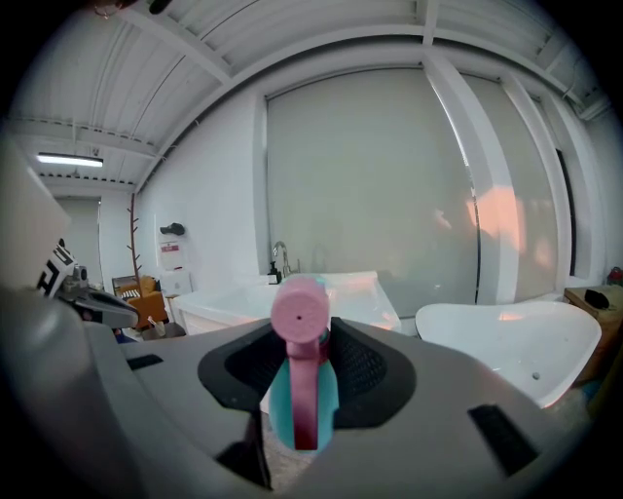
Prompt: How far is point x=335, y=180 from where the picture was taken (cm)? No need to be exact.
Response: 95

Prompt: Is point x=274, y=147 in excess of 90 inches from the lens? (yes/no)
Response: no

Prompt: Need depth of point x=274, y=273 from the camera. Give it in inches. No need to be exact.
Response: 34

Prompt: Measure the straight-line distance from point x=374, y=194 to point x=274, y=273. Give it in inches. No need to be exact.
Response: 31

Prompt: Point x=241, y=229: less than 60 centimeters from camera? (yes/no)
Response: no

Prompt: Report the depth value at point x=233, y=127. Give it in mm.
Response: 1029

